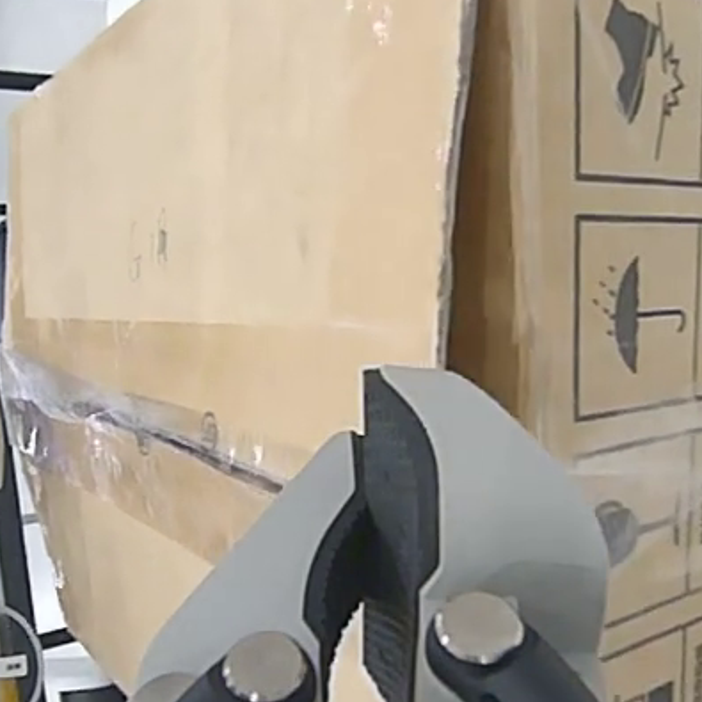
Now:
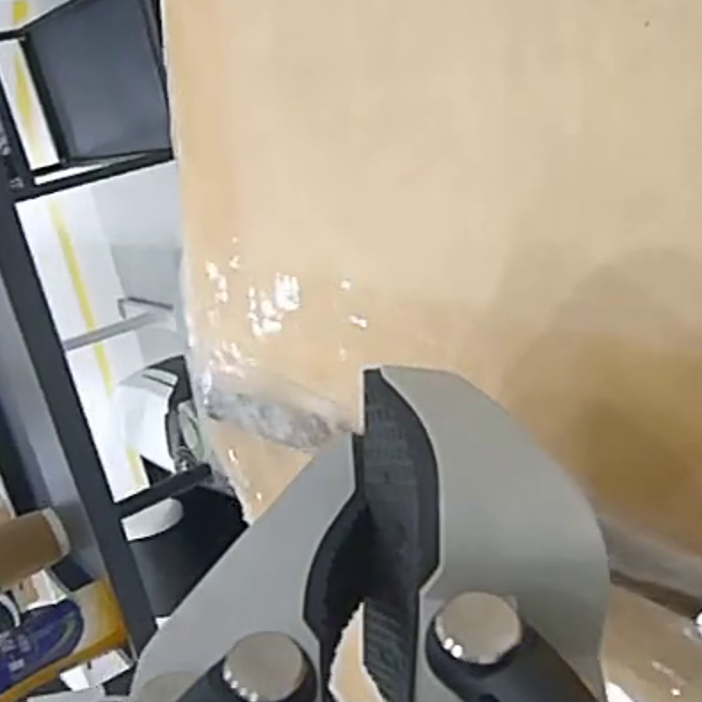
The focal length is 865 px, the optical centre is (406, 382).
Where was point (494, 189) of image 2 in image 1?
[82, 259]
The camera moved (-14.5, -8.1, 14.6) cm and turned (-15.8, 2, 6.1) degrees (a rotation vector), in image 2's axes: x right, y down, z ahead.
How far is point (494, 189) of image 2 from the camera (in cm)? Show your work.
In image 1: (82, 259)
Lens distortion: small
Corrected for the turn = (82, 259) rotated by (15.8, -2, -6.1) degrees = (-5, 37)
Parallax in x = -5 - 494 = -499 px
Pixels from centre = -5 - 406 = -411 px
Depth = (focal length * move right - pixels from centre * move ahead) / parallax = (865 * (-14.5) - (-411) * 14.6) / (-499) = (-12542.5 - (-6000.6)) / (-499) = -6541.9 / (-499) = 13.1 cm
